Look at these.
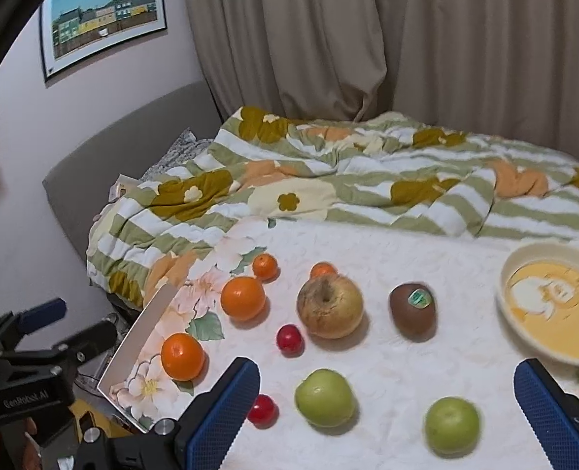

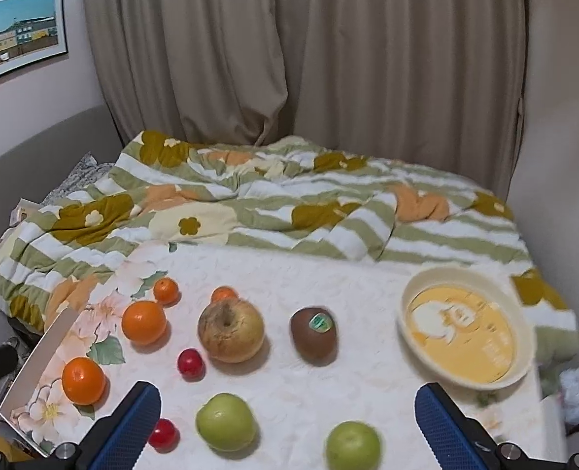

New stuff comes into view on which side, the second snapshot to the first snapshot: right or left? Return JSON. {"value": "left"}
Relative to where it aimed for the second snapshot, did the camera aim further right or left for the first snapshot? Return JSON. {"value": "left"}
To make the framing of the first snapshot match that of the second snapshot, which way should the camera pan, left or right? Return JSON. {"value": "right"}
